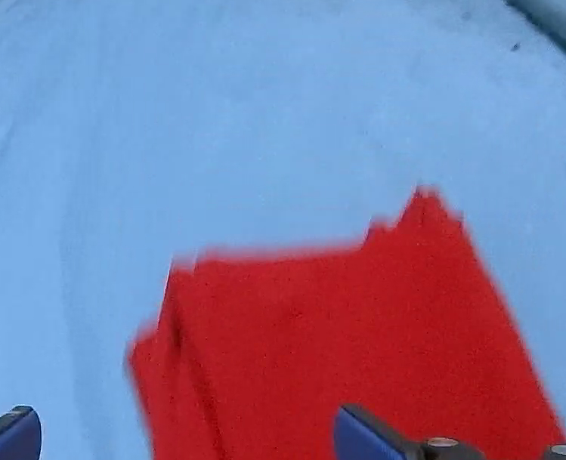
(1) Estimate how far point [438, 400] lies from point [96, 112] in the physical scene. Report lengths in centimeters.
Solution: approx. 39 cm
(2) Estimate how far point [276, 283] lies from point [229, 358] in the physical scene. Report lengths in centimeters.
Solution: approx. 6 cm
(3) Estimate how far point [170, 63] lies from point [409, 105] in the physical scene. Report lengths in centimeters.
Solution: approx. 26 cm
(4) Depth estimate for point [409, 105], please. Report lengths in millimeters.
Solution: approx. 581 mm
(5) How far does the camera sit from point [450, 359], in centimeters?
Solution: approx. 31 cm
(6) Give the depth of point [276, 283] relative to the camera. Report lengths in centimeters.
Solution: approx. 34 cm
